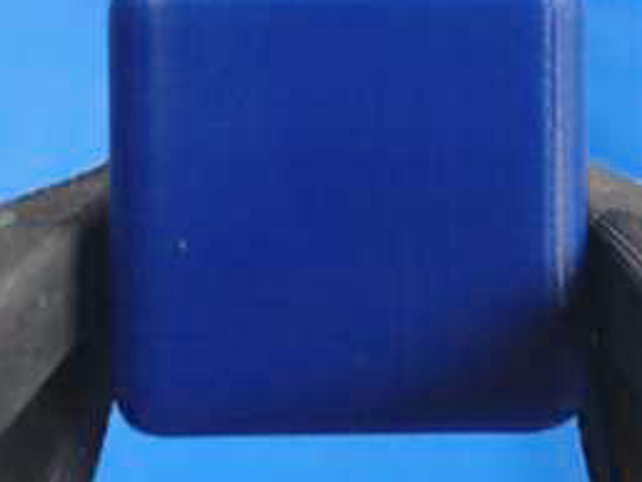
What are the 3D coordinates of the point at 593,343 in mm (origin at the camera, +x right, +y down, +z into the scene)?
(24, 9, 143)

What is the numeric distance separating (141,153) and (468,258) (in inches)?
1.17

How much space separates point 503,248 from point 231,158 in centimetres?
2.5

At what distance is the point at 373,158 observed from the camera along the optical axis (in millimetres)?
136

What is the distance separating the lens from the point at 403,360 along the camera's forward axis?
5.49 inches

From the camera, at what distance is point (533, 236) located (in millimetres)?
138

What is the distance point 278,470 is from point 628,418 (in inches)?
12.75

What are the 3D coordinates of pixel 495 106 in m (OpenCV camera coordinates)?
(0.015, -0.012, 0.137)

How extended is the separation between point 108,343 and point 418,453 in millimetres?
319

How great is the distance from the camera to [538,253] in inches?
5.45

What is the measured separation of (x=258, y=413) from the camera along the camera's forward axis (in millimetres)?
141

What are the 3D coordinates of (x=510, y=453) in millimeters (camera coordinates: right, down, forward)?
(55, 62, 469)

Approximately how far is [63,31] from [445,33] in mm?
437

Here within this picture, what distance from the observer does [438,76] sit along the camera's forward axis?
0.450 ft

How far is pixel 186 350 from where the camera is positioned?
137 mm

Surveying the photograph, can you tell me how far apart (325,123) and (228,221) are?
1.2 centimetres

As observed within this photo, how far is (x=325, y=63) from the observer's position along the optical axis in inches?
5.42

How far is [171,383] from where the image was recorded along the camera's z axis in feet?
0.449
